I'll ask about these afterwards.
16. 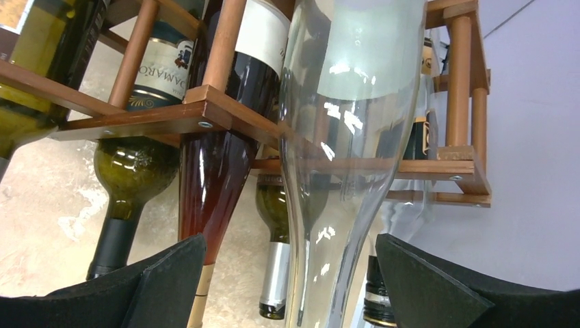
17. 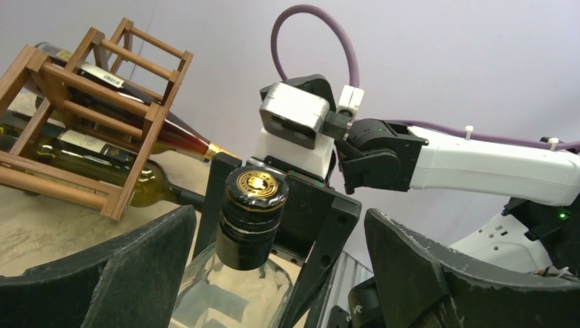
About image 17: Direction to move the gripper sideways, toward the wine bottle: left.
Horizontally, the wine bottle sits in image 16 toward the left.
